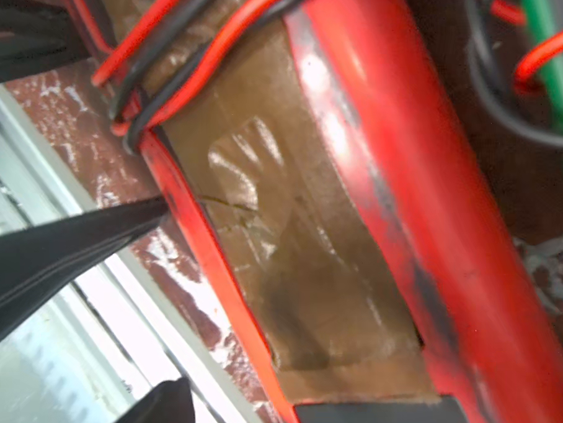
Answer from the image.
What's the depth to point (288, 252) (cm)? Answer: About 10.5 cm from the camera.
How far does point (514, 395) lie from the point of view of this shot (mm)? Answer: It's about 79 mm away.
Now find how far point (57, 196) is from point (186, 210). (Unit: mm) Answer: The distance is about 145 mm.
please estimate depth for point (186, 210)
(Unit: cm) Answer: Maybe 12.7 cm.
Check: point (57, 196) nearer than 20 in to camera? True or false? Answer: true
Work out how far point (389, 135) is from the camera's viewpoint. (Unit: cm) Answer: 7.7 cm, roughly.
